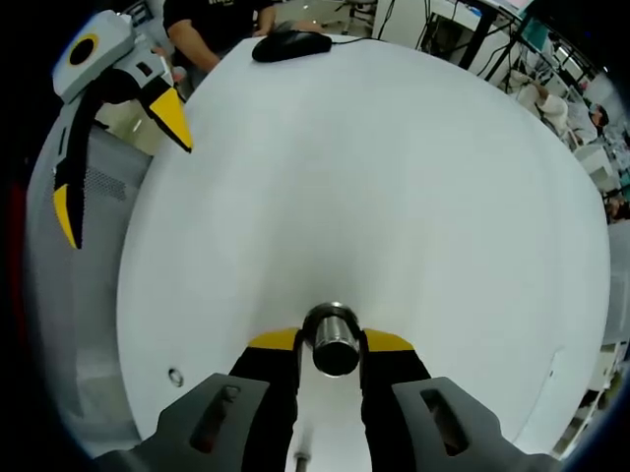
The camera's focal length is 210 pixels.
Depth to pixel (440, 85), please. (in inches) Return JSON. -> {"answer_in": 7.4}
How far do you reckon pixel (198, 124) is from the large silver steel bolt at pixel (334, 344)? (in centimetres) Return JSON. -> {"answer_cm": 24.8}
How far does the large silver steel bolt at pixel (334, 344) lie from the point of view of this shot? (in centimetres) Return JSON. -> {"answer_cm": 7.4}
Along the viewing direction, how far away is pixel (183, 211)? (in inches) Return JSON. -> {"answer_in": 6.2}
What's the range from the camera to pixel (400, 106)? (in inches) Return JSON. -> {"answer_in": 7.0}
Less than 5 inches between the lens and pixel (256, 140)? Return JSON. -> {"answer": false}
